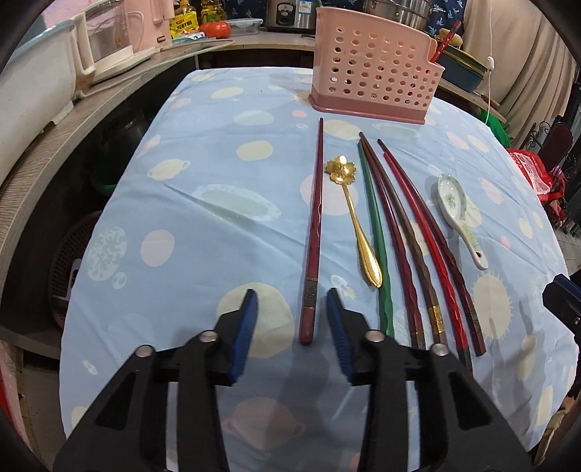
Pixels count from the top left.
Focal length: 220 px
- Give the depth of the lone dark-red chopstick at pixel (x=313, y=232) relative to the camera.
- 158 mm
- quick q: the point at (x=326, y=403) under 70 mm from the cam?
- no
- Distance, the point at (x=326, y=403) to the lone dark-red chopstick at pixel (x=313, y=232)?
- 113 mm
